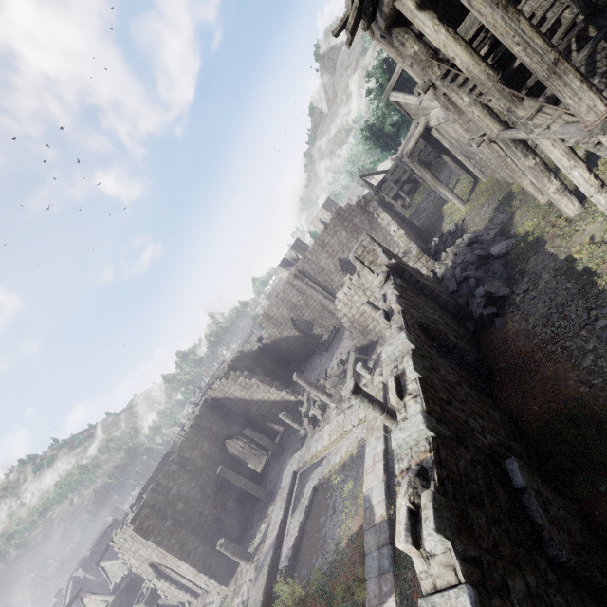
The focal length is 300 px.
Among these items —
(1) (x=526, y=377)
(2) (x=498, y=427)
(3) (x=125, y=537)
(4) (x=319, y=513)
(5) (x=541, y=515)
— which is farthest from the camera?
(3) (x=125, y=537)

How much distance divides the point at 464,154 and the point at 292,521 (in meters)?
23.8

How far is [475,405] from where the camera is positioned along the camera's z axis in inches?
283

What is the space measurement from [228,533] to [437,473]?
69.1 feet

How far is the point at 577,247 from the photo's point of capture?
31.4 ft

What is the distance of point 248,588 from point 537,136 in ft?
73.2

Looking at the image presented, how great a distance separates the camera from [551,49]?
17.6 ft

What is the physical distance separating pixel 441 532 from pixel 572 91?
763 centimetres

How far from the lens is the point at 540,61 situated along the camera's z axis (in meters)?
5.46

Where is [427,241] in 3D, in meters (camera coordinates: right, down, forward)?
(9.53, -4.78, 23.36)

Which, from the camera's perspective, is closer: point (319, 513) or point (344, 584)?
point (344, 584)

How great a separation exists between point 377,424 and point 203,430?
51.5 feet

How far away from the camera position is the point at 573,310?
8.58m

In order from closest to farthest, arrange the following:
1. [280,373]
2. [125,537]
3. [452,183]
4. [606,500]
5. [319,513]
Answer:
[606,500]
[319,513]
[125,537]
[452,183]
[280,373]

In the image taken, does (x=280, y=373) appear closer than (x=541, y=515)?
No

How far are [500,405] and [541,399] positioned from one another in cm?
120

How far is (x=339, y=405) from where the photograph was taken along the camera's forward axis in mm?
19062

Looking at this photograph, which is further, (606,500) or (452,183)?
(452,183)

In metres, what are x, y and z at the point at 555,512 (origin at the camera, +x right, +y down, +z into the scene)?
(4.25, 3.53, 5.12)

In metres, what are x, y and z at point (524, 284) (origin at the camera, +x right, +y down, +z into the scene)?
(8.06, -0.71, 11.09)

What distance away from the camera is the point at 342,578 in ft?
35.1

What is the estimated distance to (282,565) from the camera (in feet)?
48.5

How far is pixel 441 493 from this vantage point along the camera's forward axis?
14.0ft
